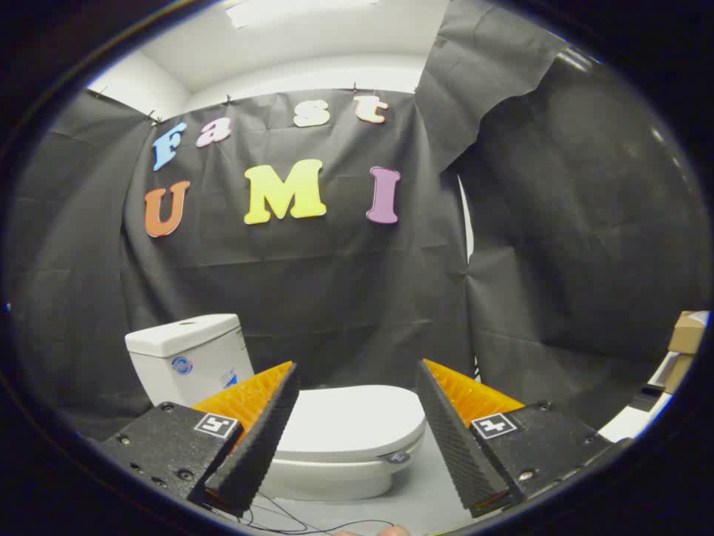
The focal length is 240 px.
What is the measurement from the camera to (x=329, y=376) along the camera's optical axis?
43.63 inches

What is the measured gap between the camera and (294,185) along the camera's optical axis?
1025mm

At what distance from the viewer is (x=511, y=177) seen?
0.59m

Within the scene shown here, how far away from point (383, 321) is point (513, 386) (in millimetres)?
705

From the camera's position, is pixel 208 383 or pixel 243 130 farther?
pixel 243 130

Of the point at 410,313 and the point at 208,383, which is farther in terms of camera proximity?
the point at 410,313

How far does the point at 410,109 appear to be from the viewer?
107.7 centimetres

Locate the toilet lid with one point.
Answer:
(355, 420)

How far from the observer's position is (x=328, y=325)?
1.10 meters

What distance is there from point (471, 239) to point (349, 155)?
28.93 inches

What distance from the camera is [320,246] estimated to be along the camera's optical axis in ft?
3.50

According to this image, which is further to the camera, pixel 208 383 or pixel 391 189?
pixel 391 189

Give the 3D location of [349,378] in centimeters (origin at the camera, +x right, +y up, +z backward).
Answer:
(-4.4, -65.8, -112.5)

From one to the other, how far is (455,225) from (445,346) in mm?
654

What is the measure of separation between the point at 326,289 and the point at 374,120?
3.418 feet

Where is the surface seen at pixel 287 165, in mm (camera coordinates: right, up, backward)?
(-336, 564, -1021)

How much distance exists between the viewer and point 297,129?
102.5 cm

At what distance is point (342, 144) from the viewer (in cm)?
104.0
